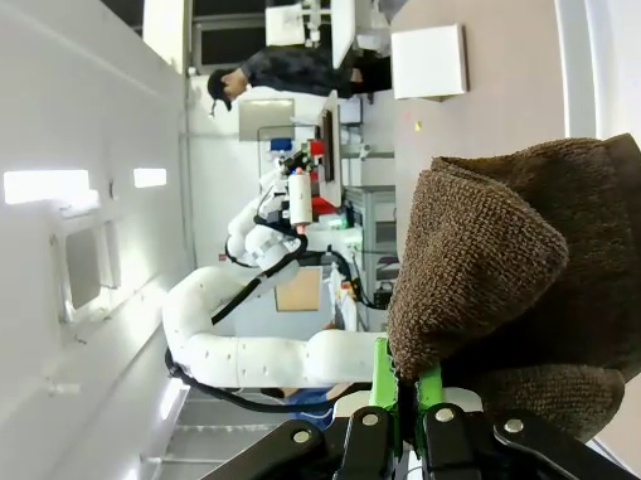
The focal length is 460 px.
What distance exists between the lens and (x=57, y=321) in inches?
100.22

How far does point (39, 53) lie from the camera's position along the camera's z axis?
2338 millimetres

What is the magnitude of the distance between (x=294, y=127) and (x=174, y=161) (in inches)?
64.32

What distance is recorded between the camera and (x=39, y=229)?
7.963ft

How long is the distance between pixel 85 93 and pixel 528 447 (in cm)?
366.0

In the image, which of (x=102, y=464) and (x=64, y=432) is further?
(x=102, y=464)

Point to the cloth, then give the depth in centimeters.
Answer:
(524, 281), 11.1 centimeters

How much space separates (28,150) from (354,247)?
1987 mm

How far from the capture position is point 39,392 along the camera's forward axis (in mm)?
2218

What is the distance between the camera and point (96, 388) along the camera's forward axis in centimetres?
298.5

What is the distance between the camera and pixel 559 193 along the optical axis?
12.6 centimetres

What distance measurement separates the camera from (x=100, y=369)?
307.7 cm

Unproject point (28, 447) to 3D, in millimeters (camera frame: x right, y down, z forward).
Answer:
(-1593, 1147, 1978)

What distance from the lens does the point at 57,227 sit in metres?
2.644

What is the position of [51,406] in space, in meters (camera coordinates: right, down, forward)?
(-1.622, 1.011, 2.321)

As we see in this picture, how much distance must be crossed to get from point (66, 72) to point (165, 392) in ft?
10.828

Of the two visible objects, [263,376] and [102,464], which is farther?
[102,464]
